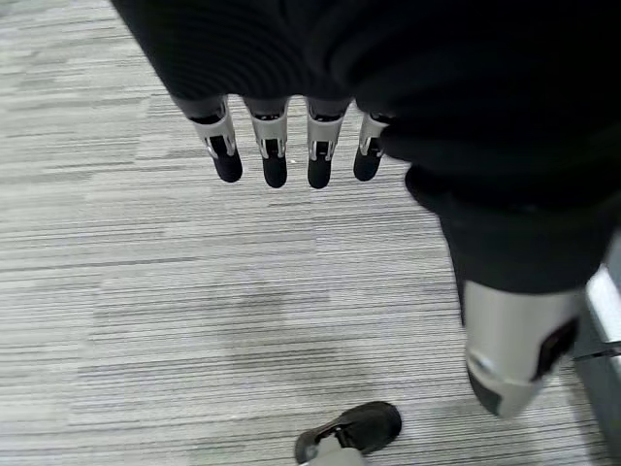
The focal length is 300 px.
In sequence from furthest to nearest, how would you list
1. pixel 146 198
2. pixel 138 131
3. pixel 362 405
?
pixel 138 131, pixel 146 198, pixel 362 405

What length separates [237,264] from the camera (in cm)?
66.2

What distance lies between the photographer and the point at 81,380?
0.546 meters

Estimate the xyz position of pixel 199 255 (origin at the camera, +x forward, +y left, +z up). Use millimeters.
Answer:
(673, 261, -13)

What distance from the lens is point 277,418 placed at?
0.517m

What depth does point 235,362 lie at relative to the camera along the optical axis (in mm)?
562

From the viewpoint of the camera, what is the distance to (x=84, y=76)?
1027 millimetres

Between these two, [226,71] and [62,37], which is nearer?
[226,71]

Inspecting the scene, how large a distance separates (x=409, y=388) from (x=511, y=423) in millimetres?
174

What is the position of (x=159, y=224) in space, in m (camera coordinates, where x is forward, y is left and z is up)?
(0.717, 0.371, 0.059)

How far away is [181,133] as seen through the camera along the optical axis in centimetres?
87.6

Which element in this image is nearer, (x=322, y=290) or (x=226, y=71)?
(x=226, y=71)

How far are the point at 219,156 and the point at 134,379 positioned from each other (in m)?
0.548

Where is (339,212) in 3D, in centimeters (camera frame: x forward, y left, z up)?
(73.3, -5.5, 9.2)

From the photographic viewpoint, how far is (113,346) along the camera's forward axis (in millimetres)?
577

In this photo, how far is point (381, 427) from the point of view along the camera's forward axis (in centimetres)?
50.3

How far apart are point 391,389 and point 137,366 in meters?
0.466

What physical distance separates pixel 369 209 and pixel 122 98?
86.6cm

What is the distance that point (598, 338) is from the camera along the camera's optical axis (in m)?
0.492

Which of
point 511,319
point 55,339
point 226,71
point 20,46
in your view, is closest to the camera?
point 226,71

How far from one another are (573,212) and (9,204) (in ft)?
3.542

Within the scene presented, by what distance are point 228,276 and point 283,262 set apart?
0.121 meters

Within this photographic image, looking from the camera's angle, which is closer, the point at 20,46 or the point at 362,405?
the point at 362,405
